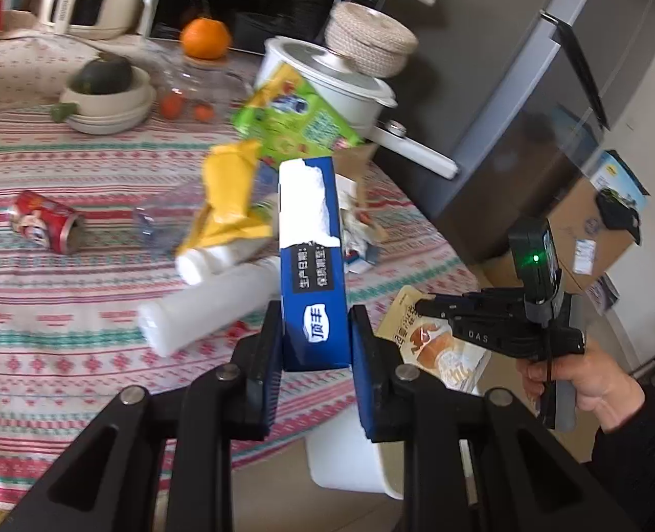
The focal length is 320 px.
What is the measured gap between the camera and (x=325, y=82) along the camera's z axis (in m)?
0.380

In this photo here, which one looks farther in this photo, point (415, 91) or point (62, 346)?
point (415, 91)

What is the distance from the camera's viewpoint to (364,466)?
345 millimetres

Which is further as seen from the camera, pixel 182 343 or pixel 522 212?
pixel 522 212

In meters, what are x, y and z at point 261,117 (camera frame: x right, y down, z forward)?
(-0.087, -0.194, 0.373)

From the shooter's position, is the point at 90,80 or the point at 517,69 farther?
the point at 517,69

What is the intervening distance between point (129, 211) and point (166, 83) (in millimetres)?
255

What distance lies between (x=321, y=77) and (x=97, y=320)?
402 mm

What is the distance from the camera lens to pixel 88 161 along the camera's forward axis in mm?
329

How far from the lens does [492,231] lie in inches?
38.33

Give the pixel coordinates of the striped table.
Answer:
[23,322]

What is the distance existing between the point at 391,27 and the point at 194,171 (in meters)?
0.428

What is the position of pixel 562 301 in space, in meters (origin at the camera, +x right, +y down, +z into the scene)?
(0.209, 0.038, 0.221)

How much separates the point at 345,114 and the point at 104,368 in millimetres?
442

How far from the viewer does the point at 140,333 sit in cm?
25.1

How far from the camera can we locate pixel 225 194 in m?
0.290

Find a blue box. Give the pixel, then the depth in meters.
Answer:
(313, 266), 0.116 meters

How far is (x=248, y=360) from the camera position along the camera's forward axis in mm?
88

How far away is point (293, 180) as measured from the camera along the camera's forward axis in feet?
0.414
